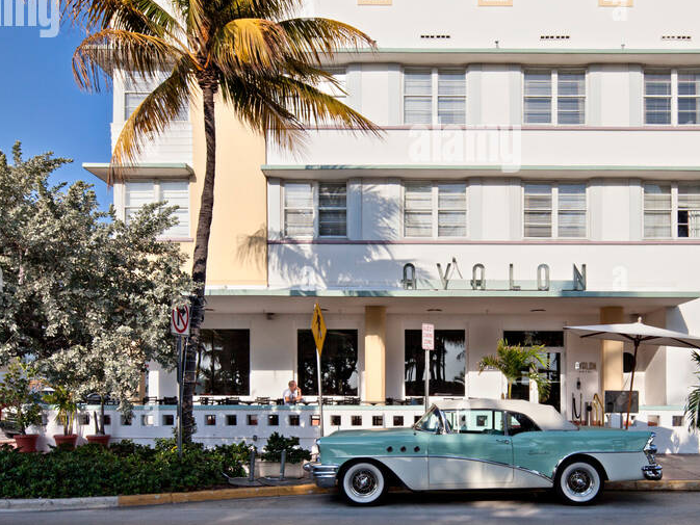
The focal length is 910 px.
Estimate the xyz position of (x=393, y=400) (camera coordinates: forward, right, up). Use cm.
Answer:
(2452, 120, -367)

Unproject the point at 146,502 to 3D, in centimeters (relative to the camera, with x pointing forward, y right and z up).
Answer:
(1449, -302, -359)

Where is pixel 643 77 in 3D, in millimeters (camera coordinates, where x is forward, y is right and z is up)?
(23202, 7815, 4934)

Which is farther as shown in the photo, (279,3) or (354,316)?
(354,316)

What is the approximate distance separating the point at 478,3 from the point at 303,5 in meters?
4.66

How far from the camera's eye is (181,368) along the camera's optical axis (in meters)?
16.0

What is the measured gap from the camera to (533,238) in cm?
2355

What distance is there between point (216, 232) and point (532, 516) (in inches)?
553

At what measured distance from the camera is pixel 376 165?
23667 mm

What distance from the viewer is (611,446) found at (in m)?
13.0

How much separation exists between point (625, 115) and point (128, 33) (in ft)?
43.6

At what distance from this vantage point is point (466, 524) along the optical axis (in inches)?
465

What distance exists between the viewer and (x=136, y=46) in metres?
16.3

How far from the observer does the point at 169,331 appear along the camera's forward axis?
1650cm

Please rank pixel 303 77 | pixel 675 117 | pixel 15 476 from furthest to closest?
pixel 675 117
pixel 303 77
pixel 15 476

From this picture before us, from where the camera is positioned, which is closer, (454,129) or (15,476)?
(15,476)

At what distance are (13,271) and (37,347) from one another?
132 centimetres

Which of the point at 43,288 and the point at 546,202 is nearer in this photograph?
the point at 43,288

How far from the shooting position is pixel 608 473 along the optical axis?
1310 centimetres

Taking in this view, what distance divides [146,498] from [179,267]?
4.65m

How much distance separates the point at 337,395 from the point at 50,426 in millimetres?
7163

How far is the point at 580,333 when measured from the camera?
20.0 m

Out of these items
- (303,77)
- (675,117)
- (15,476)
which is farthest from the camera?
(675,117)
